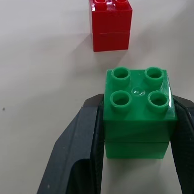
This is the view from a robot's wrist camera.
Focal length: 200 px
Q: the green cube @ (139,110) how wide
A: 2.9cm
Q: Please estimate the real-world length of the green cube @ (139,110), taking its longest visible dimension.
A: 4.6cm
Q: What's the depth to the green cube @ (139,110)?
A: 8.0cm
